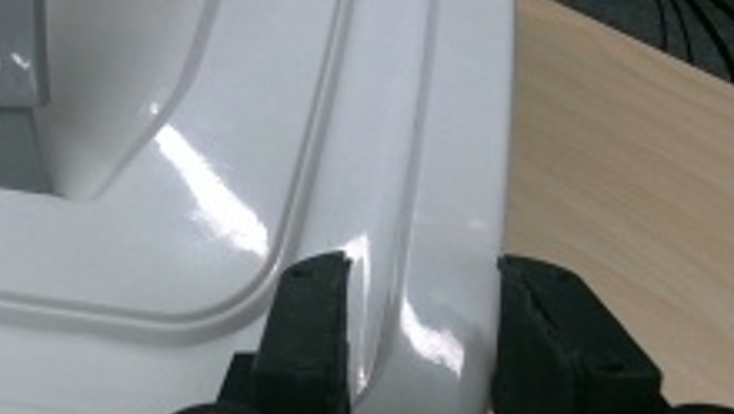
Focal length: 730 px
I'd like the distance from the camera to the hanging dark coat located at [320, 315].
No hanging dark coat in view, so I can't say.
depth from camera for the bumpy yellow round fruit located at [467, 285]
No bumpy yellow round fruit in view, so I can't say.
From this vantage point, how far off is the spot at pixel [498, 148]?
That's 13.3 cm.
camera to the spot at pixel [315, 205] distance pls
The depth is 14.5 cm.
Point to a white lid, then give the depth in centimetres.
[158, 201], 14.3 cm
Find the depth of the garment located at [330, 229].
I can't spot any garment.
